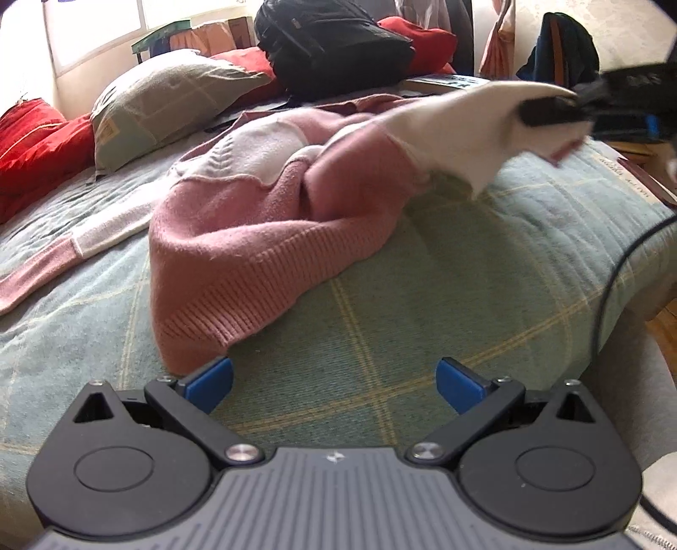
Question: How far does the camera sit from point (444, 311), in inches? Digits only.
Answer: 7.8

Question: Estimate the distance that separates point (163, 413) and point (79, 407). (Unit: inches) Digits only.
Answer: 1.1

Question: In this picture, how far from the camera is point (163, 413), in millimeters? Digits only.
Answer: 75

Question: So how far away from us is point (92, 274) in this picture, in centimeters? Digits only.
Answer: 25.9

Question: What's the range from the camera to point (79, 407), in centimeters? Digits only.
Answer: 6.4

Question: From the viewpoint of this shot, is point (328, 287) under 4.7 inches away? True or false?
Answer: false

